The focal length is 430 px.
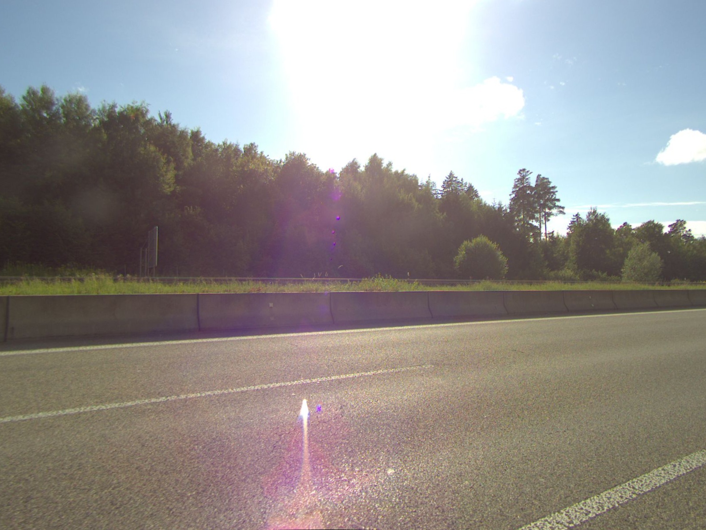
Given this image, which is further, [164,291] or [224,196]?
[224,196]

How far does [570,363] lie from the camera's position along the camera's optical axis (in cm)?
732

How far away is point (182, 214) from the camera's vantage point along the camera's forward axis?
41.2 m

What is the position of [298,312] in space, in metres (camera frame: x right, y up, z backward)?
(-1.39, -1.15, -11.05)

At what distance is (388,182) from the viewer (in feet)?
197

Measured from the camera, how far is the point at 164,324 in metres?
9.16

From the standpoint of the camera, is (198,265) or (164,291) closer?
(164,291)

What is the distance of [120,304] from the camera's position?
29.0 ft

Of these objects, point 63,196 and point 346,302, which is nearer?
point 346,302

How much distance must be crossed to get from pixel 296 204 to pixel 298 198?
3.49 m

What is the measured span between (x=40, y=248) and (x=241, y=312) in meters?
31.5

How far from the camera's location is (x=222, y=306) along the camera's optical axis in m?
10.0

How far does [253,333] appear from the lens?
917cm

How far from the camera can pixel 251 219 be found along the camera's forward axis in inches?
1980

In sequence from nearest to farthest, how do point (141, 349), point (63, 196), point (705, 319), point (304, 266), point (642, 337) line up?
1. point (141, 349)
2. point (642, 337)
3. point (705, 319)
4. point (63, 196)
5. point (304, 266)

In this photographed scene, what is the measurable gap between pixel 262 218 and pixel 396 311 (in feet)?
121

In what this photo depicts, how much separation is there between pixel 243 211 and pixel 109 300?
42594 millimetres

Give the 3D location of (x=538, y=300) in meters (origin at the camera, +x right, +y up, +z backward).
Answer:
(6.94, -1.27, -16.70)

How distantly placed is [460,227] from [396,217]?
19.9 meters

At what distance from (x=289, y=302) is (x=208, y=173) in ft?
152

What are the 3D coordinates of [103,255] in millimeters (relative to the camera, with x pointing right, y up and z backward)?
(-21221, 733, -35723)

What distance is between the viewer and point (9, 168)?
36358 millimetres

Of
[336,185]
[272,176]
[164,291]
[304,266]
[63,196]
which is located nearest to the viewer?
[164,291]
